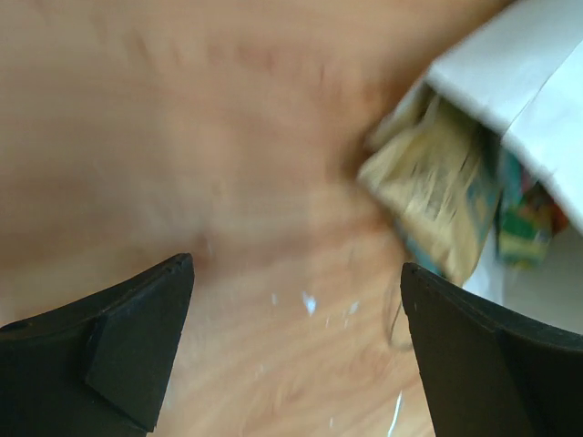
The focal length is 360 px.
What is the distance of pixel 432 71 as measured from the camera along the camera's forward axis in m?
0.225

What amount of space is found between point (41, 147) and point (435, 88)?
0.236 meters

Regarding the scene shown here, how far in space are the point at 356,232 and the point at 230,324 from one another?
0.361 ft

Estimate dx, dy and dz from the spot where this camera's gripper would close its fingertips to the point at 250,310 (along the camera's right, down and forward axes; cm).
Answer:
(-2.6, 3.2, 5.0)

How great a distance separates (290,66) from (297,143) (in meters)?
0.046

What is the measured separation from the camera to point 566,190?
232 millimetres

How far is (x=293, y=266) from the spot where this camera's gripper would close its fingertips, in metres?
0.069

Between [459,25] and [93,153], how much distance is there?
13.62 inches

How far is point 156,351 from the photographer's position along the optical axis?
11.2cm

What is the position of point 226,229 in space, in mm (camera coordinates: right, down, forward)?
(-38, 4, 190)

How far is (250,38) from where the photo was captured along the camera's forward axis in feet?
0.642

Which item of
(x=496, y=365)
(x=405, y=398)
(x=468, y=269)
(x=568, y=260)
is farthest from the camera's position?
(x=568, y=260)

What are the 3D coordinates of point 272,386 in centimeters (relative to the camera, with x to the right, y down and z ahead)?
(-1.4, 9.8, 21.0)

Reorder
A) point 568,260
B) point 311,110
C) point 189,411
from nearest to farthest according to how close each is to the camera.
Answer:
point 189,411 < point 311,110 < point 568,260

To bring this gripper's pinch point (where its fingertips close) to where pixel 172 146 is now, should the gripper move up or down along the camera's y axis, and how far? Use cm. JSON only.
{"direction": "up", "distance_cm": 5.5}

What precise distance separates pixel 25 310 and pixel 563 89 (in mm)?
333

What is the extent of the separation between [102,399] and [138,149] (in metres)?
0.112

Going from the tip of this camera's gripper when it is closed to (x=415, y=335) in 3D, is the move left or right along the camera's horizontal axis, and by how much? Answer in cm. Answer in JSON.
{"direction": "right", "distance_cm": 4.4}

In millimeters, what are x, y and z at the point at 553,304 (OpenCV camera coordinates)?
(269, 87, 369)

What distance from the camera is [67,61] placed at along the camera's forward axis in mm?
143

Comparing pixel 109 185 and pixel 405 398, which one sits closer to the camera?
pixel 109 185

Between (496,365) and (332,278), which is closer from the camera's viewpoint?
(496,365)

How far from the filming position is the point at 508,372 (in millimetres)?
72

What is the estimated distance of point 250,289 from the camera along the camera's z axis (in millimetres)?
199

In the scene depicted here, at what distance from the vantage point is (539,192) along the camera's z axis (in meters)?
0.355

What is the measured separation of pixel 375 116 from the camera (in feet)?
0.865
